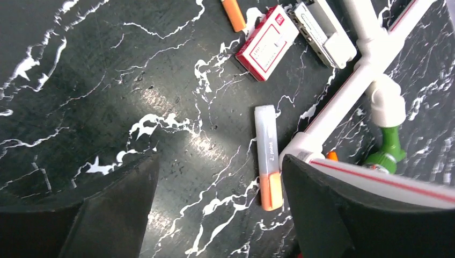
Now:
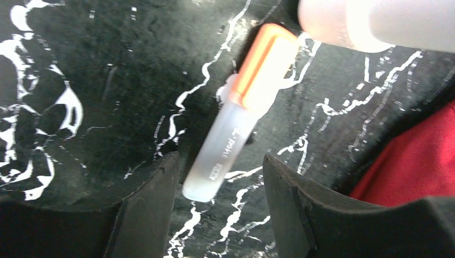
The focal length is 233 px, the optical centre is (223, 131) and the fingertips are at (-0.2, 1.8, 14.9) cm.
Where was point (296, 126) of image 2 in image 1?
[244, 234]
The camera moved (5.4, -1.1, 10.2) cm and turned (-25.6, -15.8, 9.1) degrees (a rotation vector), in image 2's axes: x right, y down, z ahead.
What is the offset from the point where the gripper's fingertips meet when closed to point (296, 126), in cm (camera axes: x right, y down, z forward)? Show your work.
In image 1: (244, 234)
Lens distortion: small
Corrected for the turn = (244, 234) rotated by (25.6, 15.8, -9.1) degrees = (316, 117)
Disparity in x = 316 - 296 = 20 px
Pixels from centre = 316 - 223 = 93 px
Depth = (focal length * move right - pixels from centre * move ahead) / disparity = (233 * 5.4 - 93 * 10.2) / 20 = (1258.2 - 948.6) / 20 = 309.6 / 20 = 15.5 cm
Right of the camera = (x - centre x) * depth / focal length = (296 - 223) * 15.5 / 233 = 4.9 cm
Down from the camera = (y - centre y) * depth / focal length = (126 - 131) * 15.5 / 233 = -0.3 cm
From the fingertips = (right, down, depth) - fingertips = (4.9, -0.3, 15.5) - (-0.2, 1.8, 14.9) = (5.1, -2.1, 0.6) cm
Between the fingers? no
